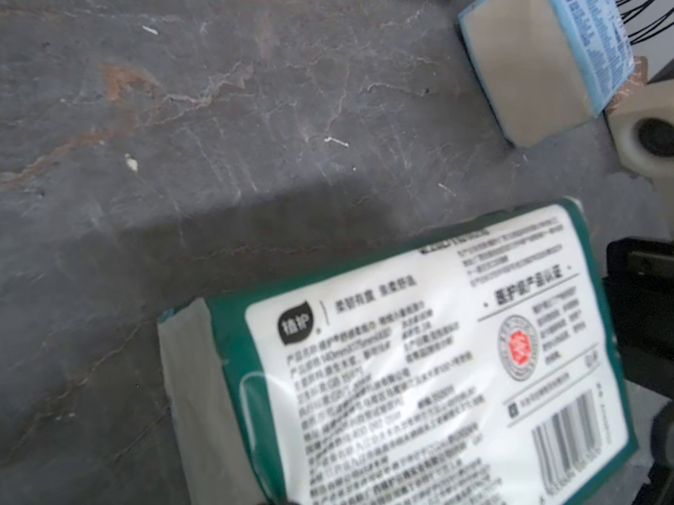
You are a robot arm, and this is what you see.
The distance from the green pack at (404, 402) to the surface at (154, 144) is 11 cm.
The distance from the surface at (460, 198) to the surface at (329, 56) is 11 cm.
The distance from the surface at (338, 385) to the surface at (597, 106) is 28 cm.
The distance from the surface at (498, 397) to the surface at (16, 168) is 15 cm.
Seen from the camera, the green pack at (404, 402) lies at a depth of 11 cm.
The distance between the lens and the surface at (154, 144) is 15 cm.
